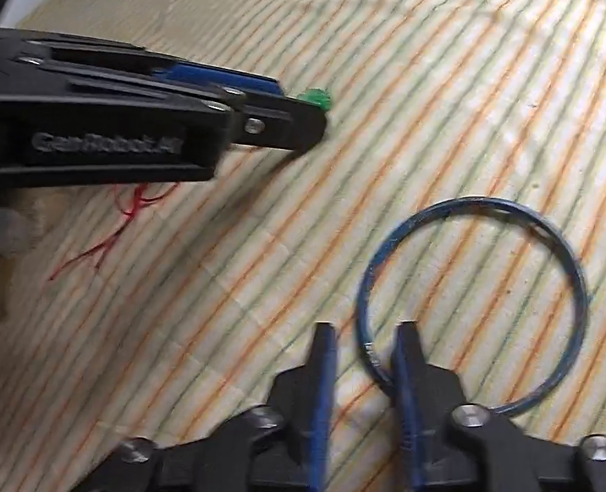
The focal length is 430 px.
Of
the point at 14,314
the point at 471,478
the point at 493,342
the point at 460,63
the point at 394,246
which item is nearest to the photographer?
the point at 471,478

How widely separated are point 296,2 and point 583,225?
0.611 ft

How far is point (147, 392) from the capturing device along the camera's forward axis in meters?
0.14

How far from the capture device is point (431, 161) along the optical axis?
142 mm

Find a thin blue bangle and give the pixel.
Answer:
(471,306)

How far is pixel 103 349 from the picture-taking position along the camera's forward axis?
158 mm

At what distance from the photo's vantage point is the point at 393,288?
128mm

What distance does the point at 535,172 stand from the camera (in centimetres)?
12.6

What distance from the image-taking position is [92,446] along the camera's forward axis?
14.3 cm

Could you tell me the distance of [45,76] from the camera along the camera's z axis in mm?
76

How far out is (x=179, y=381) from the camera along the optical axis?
14.1 cm

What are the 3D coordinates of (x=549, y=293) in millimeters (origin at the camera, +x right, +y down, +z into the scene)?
(72, 15, 110)

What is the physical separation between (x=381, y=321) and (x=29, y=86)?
0.11 m

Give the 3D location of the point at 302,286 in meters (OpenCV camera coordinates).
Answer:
(0.000, 0.013, 0.139)

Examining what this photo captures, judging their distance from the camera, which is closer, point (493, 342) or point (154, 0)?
point (493, 342)

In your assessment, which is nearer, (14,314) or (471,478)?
(471,478)

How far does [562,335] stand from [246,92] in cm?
12.4

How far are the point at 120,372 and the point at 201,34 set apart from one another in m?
0.19
